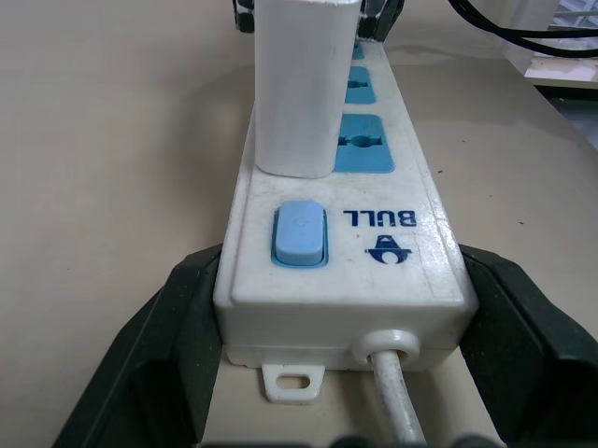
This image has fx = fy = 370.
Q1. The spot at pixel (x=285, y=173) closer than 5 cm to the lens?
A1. no

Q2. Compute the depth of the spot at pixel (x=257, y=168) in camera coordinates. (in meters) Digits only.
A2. 0.11

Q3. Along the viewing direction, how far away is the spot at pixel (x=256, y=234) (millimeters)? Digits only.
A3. 90

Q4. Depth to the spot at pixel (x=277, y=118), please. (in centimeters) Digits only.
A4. 9

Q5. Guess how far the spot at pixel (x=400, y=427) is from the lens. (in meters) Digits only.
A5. 0.08

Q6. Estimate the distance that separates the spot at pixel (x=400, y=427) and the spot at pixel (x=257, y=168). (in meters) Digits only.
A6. 0.07

